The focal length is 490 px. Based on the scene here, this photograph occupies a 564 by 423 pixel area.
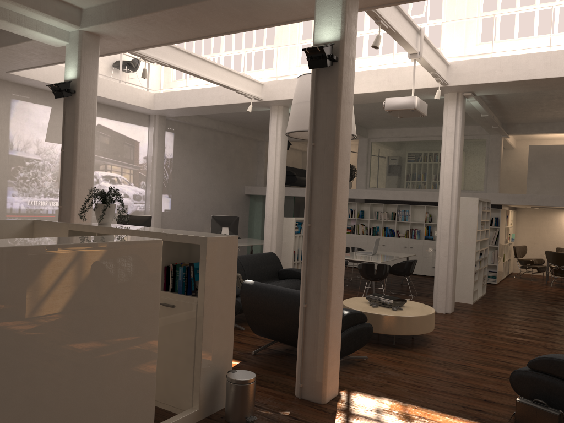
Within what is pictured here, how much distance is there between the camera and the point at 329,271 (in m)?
5.62

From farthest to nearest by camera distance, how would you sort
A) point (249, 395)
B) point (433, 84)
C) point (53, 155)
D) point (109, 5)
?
point (53, 155)
point (433, 84)
point (109, 5)
point (249, 395)

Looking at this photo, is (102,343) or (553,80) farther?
(553,80)

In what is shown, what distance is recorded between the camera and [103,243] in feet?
12.9

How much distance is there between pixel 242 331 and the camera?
864cm

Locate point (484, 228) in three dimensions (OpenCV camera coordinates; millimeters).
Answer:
(5614, 481, 13547)

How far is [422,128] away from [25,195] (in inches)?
516

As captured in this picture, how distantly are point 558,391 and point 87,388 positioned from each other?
4628 millimetres

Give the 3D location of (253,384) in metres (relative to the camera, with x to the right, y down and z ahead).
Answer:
(-0.30, 1.81, 5.09)

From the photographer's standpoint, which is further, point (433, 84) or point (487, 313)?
point (487, 313)

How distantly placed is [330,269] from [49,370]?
10.2ft

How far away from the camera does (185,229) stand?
1783 cm

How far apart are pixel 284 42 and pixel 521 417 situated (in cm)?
1133

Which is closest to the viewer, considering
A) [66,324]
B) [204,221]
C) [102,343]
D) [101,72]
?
[66,324]

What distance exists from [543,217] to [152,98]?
15.3 m

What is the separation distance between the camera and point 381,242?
1804cm

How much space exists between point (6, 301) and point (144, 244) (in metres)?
1.25

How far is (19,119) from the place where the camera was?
12423 mm

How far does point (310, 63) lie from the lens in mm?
5544

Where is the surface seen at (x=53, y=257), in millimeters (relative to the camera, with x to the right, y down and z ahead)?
(-1672, 336, 3568)

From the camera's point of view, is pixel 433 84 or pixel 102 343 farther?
pixel 433 84

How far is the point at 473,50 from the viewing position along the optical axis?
36.7 ft

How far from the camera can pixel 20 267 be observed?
3362mm
